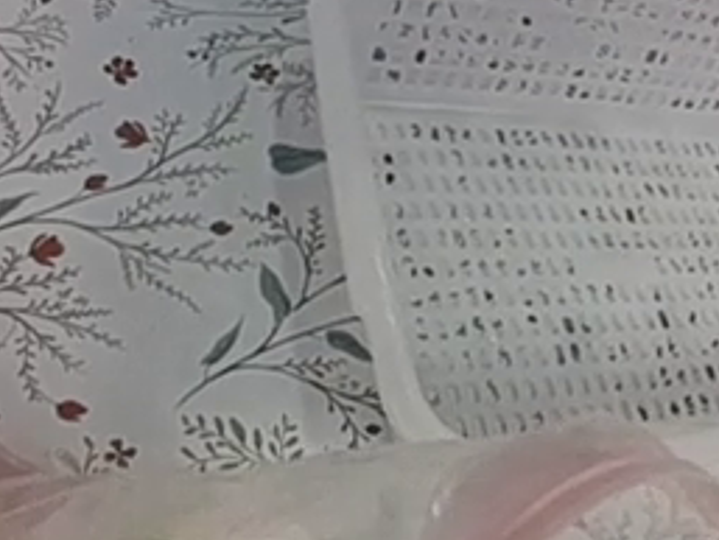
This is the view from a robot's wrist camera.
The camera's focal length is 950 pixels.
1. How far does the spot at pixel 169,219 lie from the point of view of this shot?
about 43 centimetres
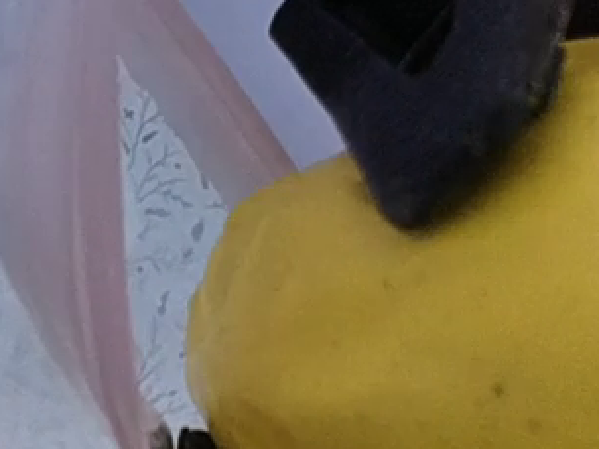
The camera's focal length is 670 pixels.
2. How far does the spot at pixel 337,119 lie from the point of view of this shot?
about 8 centimetres
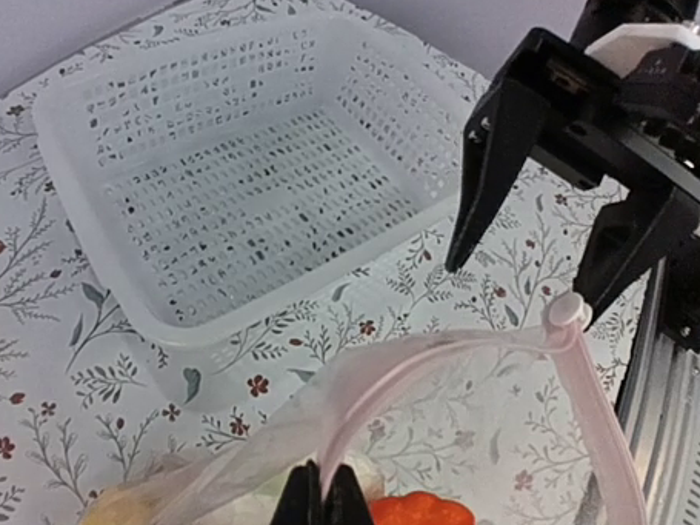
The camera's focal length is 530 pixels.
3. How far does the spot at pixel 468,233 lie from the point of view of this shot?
about 21 centimetres
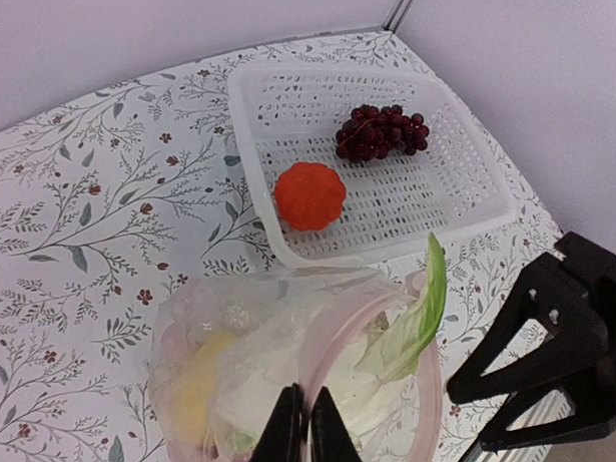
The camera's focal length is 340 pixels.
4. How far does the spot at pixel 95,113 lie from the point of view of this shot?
about 40 centimetres
